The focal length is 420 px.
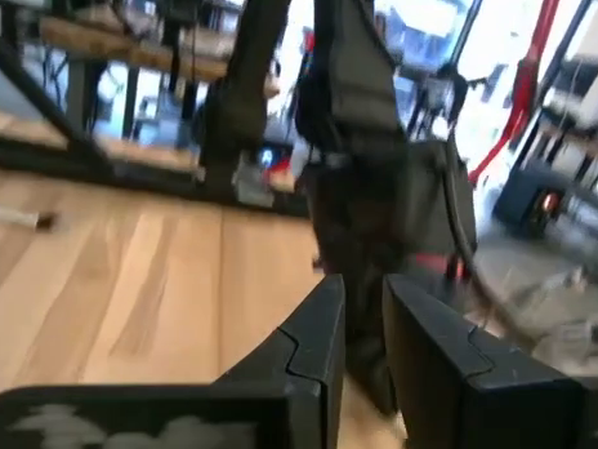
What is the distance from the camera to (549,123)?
11.004 ft

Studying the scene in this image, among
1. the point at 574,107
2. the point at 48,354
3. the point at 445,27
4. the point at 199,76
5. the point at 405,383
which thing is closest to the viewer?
the point at 405,383

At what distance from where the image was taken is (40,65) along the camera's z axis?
1471mm

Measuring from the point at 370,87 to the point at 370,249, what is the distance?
0.138 metres

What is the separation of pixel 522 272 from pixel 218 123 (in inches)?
103.85

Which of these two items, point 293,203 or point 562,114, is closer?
point 293,203

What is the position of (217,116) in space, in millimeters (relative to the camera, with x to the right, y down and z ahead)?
(-101, -134, 531)

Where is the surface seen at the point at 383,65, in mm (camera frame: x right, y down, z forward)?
(68, -127, 330)

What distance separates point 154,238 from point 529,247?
125.36 inches

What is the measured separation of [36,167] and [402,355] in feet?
1.913

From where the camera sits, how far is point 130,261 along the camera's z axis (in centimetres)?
45.1

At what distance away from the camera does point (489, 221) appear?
3308 millimetres

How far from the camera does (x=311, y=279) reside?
1.661 ft

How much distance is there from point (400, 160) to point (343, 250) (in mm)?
69

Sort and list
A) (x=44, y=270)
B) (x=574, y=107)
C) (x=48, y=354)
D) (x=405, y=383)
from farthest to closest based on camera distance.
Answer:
(x=574, y=107) > (x=44, y=270) > (x=48, y=354) > (x=405, y=383)

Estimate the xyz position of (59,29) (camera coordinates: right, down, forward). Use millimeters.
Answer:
(-760, -624, 1387)

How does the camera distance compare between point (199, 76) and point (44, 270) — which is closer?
point (44, 270)

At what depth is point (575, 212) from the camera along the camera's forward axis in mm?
3226

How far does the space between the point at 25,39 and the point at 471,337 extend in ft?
5.847

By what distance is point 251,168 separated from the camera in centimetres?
62.5

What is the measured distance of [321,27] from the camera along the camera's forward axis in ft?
1.045

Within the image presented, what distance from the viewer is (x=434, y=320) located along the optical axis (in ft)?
0.249

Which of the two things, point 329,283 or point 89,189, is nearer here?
point 329,283
